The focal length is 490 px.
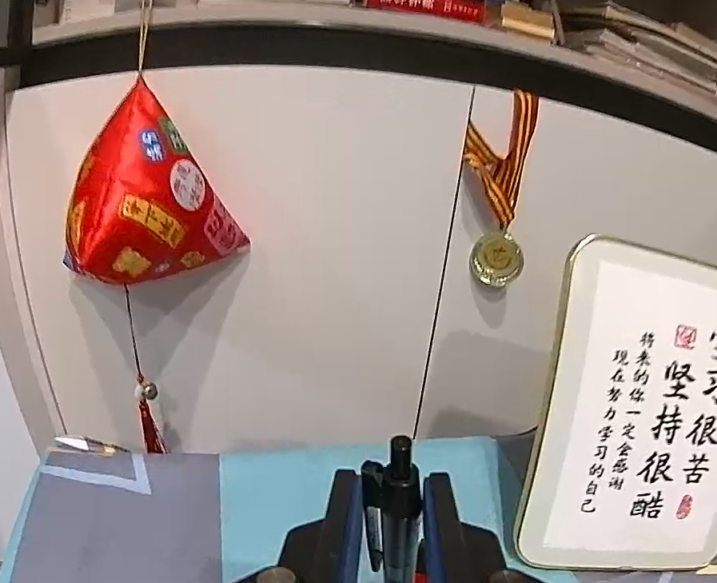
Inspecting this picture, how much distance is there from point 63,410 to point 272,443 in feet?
1.022

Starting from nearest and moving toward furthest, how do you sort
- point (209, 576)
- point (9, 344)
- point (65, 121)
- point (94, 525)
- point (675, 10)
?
point (209, 576) → point (94, 525) → point (65, 121) → point (9, 344) → point (675, 10)

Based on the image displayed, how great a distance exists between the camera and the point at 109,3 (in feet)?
1.506

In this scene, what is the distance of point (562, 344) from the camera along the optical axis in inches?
11.91

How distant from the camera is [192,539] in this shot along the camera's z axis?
1.009 ft

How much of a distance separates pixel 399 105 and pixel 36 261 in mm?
451

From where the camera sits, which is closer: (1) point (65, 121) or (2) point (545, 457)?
(2) point (545, 457)

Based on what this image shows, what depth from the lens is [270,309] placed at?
0.572 metres

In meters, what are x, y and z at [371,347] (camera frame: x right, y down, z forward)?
(0.016, 0.070, 0.613)

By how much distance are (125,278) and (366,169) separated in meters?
0.268

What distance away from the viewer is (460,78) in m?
0.499

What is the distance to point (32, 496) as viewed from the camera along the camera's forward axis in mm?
313

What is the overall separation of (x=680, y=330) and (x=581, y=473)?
12.6 centimetres

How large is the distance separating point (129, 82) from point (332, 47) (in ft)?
0.697

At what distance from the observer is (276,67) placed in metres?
0.460

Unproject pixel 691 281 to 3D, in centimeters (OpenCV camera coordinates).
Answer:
(23.6, -1.5, 29.2)

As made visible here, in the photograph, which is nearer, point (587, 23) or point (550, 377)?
point (550, 377)

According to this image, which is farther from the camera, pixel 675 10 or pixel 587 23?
pixel 675 10

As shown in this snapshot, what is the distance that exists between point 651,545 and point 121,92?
638 millimetres

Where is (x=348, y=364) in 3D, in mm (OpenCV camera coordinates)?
(-12, 92, 620)

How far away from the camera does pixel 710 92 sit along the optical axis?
0.620 m

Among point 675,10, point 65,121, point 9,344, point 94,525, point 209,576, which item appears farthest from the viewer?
point 675,10

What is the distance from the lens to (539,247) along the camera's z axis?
1.912 feet
